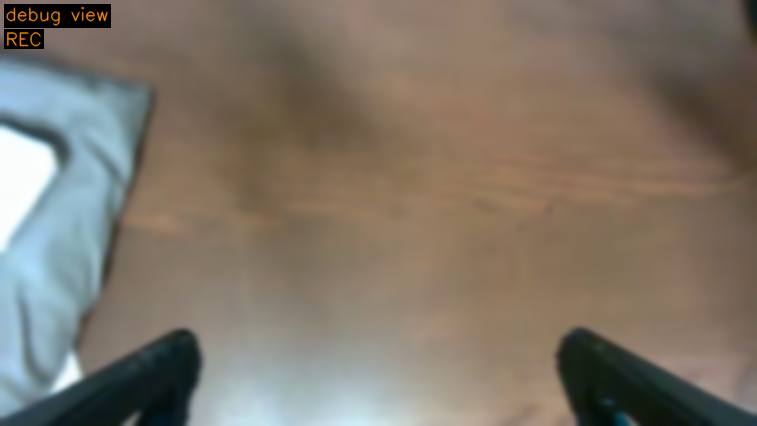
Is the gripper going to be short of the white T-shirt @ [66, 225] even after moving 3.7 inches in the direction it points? yes
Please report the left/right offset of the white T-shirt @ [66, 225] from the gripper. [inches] 8 left
